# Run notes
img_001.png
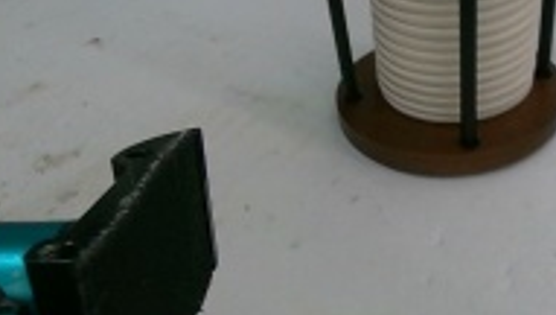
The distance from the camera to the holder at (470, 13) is 22 centimetres.
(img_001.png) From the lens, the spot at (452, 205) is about 25 centimetres away.
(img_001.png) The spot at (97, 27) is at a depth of 43 centimetres.
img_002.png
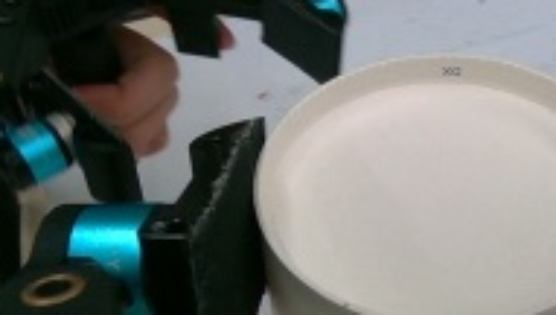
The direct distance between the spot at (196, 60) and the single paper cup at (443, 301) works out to 44 centimetres.
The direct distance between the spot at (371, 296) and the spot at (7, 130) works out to 12 centimetres.
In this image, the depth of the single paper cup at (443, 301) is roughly 8 centimetres.
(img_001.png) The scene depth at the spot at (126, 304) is 8 centimetres.
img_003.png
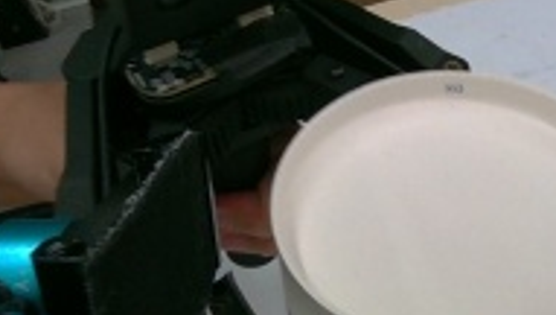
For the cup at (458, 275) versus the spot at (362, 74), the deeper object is the spot at (362, 74).
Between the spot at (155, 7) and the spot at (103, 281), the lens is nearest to the spot at (103, 281).
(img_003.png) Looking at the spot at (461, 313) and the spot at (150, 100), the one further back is the spot at (150, 100).
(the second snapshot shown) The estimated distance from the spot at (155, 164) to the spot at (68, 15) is 19 centimetres.
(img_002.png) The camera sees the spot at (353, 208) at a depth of 9 centimetres.
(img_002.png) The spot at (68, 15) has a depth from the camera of 22 centimetres.
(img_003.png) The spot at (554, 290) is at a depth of 8 centimetres.
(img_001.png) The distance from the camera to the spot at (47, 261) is 7 centimetres.
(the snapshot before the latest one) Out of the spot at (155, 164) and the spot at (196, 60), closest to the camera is the spot at (155, 164).
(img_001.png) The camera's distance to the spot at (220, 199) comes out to 27 centimetres.
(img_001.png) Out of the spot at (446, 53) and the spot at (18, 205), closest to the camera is the spot at (446, 53).
